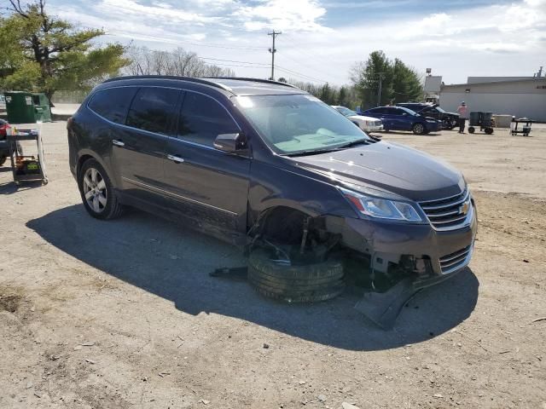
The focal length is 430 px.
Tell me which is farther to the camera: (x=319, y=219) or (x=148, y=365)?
(x=319, y=219)

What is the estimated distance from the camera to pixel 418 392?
8.94 feet

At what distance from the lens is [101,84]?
236 inches

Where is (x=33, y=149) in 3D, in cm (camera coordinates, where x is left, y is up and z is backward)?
(698, 161, -1267)

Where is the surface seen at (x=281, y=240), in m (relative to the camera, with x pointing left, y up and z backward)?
(-0.08, -0.34, -4.10)

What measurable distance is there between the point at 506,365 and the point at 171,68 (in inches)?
2156

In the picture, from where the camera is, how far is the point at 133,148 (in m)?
5.09

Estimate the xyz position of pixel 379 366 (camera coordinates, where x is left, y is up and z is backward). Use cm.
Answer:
(-72, -111, -296)

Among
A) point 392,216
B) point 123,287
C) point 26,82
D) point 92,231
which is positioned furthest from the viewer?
point 26,82

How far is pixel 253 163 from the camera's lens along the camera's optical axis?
396 cm

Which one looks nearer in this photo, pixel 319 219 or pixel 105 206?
pixel 319 219

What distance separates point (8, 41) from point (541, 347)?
3171cm

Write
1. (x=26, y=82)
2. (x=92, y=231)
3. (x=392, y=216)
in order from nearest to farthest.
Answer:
(x=392, y=216) → (x=92, y=231) → (x=26, y=82)

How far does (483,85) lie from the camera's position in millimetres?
52719

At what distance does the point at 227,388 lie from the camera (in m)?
2.74

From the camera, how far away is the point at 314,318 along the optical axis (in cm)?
355

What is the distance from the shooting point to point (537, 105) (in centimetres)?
5116

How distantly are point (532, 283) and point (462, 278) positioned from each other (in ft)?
2.19

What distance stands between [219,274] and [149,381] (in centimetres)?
151

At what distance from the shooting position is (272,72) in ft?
198

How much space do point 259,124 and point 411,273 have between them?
1942 millimetres

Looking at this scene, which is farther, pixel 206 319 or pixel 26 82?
pixel 26 82

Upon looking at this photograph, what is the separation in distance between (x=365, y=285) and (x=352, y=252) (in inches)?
12.5
